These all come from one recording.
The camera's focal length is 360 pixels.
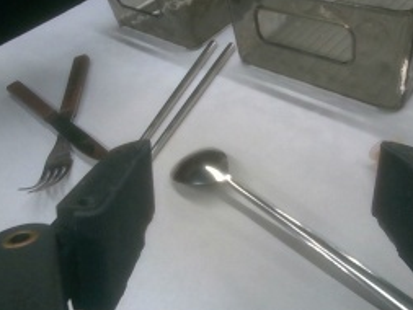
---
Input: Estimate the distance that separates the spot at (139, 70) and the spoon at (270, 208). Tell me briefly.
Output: I get 0.214 meters.
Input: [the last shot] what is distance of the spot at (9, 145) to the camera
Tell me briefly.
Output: Around 0.326 meters.
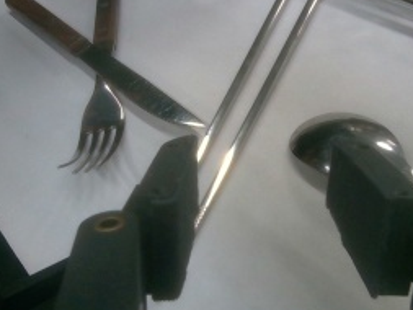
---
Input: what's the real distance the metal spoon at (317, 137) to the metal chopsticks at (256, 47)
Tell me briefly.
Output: I get 0.076 meters.
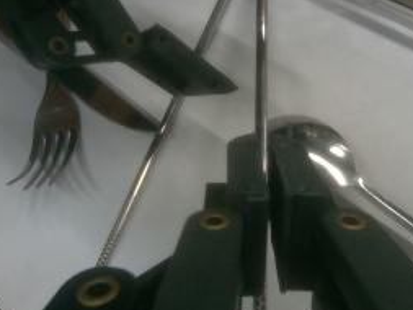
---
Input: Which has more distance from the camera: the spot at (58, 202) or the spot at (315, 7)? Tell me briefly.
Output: The spot at (315, 7) is the farther one.
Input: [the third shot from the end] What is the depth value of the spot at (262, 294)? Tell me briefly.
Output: Maybe 0.182 meters.
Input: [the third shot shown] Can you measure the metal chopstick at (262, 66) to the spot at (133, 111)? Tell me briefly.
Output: roughly 0.070 meters
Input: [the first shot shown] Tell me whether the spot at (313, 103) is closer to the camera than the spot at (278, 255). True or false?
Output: false
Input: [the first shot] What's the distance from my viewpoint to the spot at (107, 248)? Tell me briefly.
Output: Its depth is about 0.071 meters.
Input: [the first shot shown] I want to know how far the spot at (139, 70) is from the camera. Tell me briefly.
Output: Looks like 0.359 meters.
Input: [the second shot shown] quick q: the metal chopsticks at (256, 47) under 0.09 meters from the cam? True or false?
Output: false
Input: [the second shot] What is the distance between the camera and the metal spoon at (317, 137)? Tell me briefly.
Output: Around 0.159 meters.
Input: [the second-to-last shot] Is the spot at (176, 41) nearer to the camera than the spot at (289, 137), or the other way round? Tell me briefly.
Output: The spot at (289, 137) is closer.
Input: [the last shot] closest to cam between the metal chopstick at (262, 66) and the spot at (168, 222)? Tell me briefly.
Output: The spot at (168, 222) is the nearer one.
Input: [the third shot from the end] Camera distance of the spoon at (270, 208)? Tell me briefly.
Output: Close to 0.215 meters.
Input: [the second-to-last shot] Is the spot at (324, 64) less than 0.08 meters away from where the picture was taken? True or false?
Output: false
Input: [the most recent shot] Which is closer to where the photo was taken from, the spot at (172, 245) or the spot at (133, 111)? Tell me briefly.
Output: The spot at (172, 245) is the nearer one.
